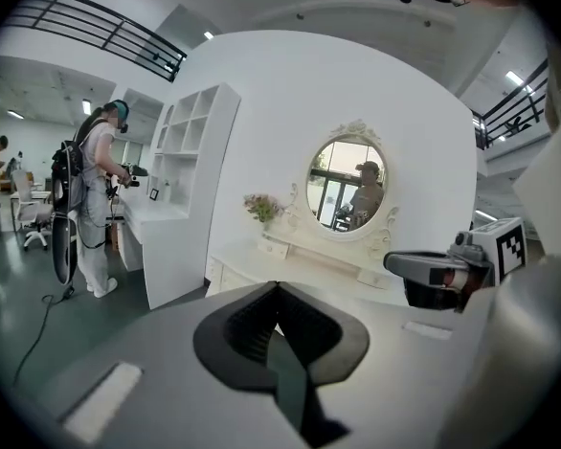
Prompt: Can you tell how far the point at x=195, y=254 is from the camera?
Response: 45.5 in

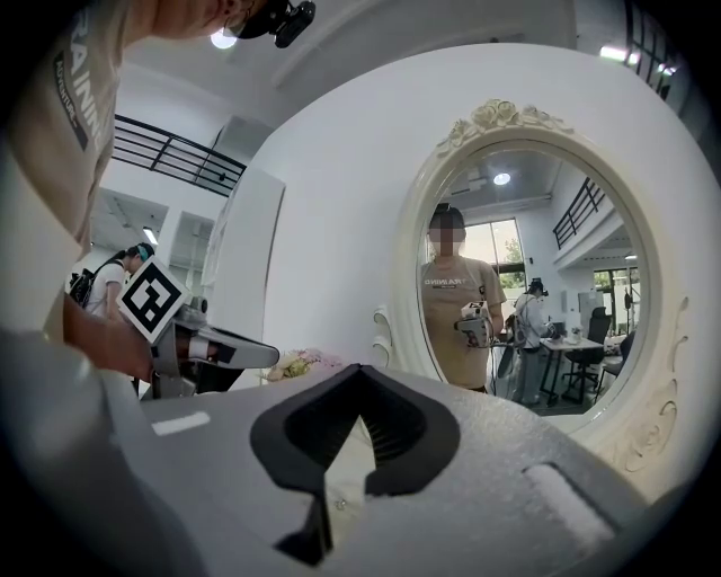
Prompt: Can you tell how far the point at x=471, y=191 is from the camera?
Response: 10.8 in

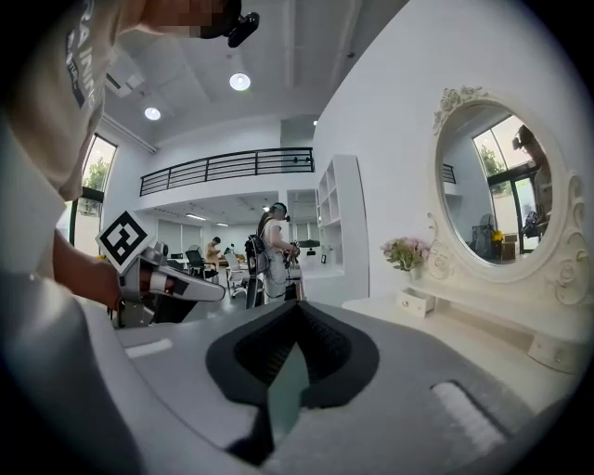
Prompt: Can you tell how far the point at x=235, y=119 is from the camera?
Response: 121.5 in

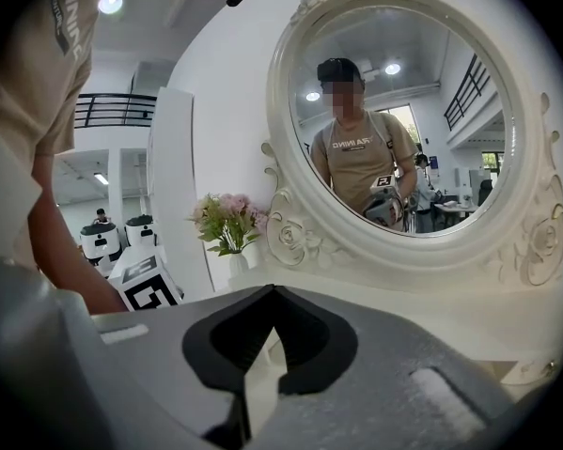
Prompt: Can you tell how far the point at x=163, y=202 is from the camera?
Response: 25.3 in

